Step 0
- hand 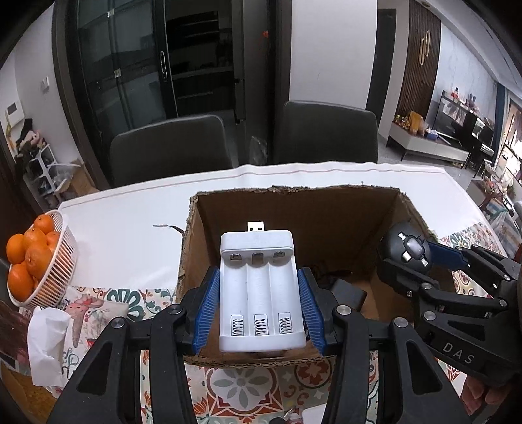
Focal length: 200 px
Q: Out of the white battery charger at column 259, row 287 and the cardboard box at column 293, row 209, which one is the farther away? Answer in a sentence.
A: It's the cardboard box.
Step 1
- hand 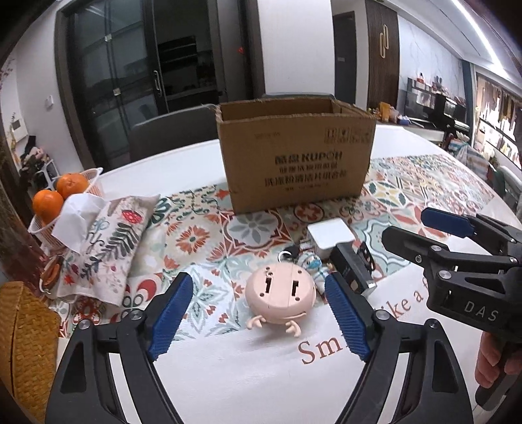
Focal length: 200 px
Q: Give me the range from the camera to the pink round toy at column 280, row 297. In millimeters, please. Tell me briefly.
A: About 173 mm.
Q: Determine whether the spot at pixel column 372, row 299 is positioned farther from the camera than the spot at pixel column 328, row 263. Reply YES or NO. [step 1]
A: NO.
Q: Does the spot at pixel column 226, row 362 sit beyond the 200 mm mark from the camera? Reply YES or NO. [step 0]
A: NO.
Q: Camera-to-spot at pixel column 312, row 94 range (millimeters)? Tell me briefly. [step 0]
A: Roughly 1047 mm from the viewpoint.
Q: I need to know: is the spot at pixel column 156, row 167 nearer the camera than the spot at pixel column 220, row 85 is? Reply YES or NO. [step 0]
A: YES.
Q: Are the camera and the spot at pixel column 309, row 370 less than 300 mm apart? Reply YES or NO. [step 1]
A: YES.
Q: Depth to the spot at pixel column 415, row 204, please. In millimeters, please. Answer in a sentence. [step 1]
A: The camera is 306 mm from the spot at pixel column 415, row 204.
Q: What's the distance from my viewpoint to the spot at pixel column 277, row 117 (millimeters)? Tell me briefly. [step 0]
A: 1253 mm from the camera.
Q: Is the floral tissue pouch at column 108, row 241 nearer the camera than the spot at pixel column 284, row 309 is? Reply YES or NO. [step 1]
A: NO.
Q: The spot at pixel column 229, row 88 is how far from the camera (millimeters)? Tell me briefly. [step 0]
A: About 2487 mm from the camera.
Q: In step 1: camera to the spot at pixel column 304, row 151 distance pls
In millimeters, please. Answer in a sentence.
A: It's about 254 mm away.
